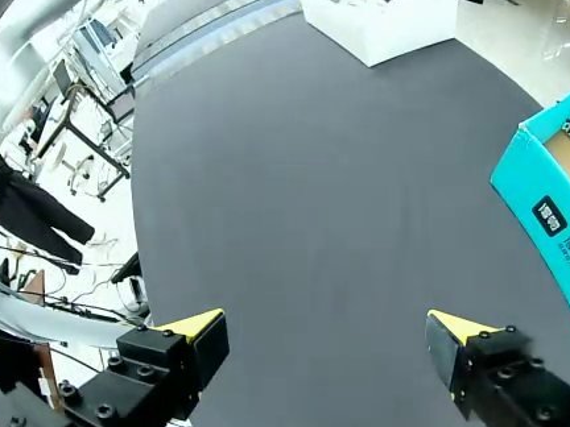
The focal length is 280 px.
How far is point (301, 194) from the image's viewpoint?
493 millimetres

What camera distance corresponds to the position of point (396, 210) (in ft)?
1.399

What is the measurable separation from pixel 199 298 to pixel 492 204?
544 mm

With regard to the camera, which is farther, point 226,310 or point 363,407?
point 226,310

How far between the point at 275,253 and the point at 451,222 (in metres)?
0.299

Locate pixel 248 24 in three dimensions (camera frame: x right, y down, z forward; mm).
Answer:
(-167, -720, 880)

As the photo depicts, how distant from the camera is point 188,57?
901 millimetres

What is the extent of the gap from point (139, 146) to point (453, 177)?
0.810 metres

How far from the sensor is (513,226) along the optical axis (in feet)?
1.137

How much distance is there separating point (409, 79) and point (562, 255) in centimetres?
48.8

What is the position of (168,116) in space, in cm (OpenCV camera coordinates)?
(-35.8, -28.5, 74.5)

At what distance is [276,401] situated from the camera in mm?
362

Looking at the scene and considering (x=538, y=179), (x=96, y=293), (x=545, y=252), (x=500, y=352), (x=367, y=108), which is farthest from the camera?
(x=96, y=293)

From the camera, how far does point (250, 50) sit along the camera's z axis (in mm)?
771

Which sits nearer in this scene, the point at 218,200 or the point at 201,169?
the point at 218,200

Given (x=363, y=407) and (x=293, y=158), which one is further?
(x=293, y=158)

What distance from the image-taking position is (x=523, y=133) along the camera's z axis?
0.854 feet

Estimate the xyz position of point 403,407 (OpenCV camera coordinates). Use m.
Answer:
(0.159, 0.285, 0.301)

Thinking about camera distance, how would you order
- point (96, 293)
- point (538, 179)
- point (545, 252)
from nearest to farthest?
point (538, 179) < point (545, 252) < point (96, 293)

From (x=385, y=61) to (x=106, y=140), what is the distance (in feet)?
6.492

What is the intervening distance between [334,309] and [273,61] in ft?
2.171

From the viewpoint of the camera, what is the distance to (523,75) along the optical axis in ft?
4.260

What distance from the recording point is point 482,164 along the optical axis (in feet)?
1.334
